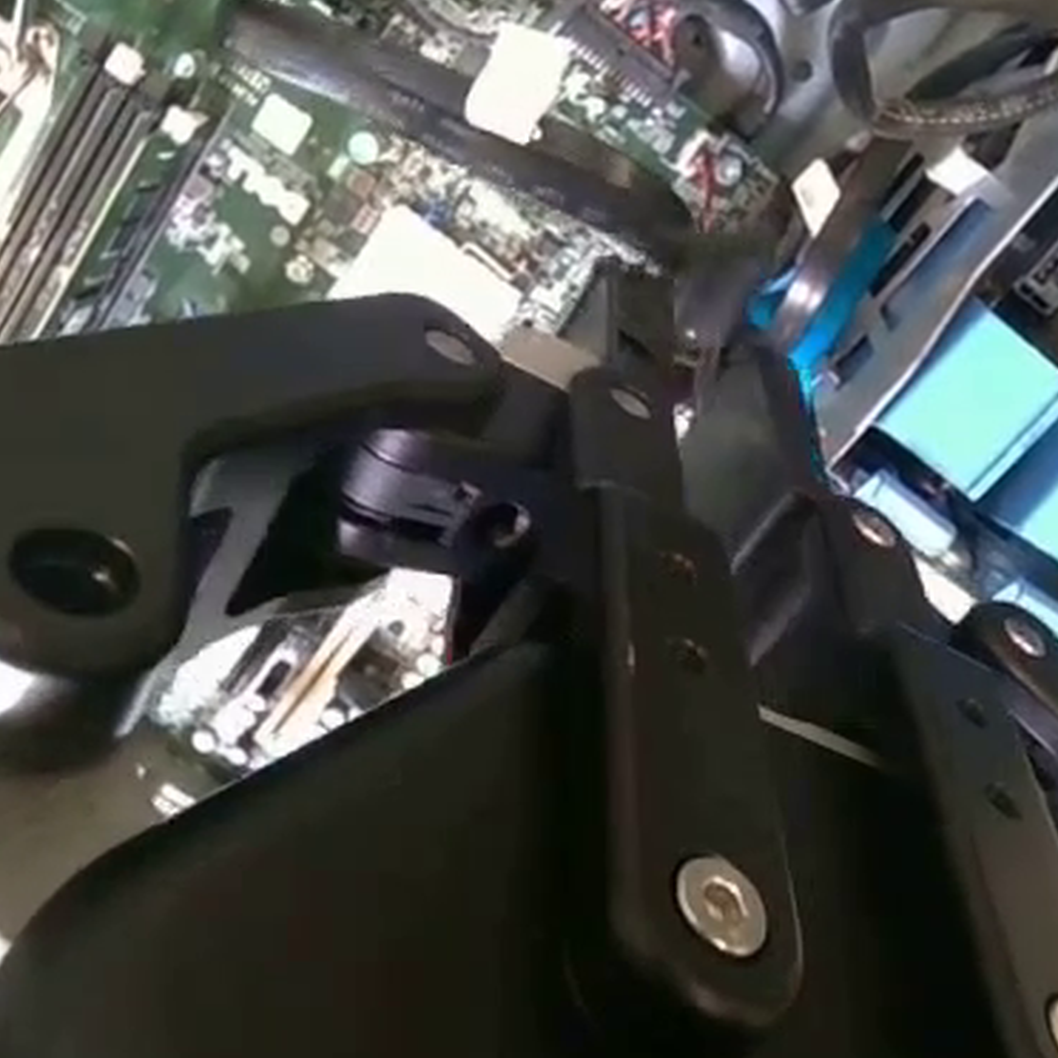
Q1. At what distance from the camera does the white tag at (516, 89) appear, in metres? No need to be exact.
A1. 0.19 m.

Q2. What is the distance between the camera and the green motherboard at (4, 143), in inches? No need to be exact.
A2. 13 in.

